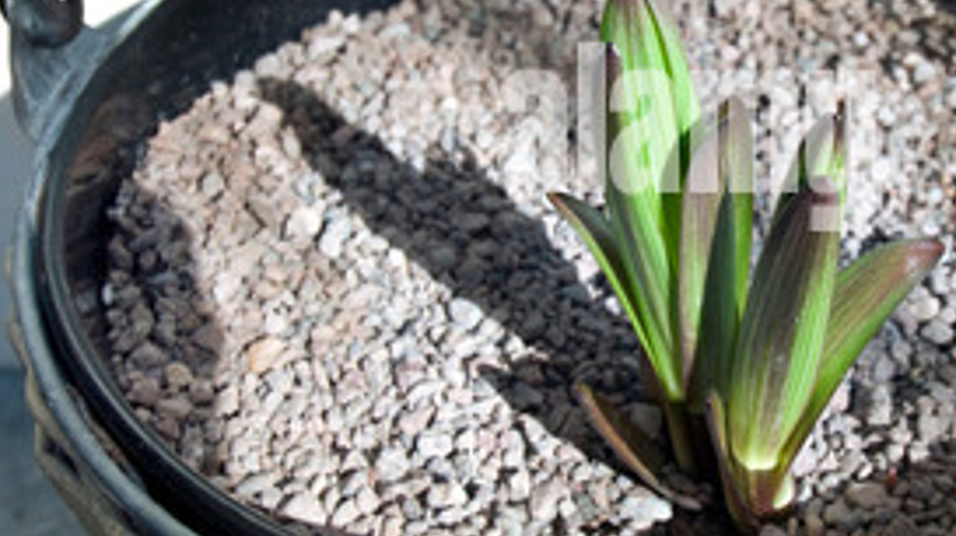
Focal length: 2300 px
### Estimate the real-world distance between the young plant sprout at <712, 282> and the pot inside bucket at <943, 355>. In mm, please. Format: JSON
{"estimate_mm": 75}

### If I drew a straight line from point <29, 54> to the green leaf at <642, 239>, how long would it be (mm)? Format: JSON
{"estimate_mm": 133}

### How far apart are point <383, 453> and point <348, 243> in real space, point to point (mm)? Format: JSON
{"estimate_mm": 56}

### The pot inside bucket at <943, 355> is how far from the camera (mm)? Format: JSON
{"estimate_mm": 458}

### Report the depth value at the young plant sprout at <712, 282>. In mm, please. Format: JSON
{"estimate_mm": 402}

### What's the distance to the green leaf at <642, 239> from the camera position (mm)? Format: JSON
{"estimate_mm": 407}

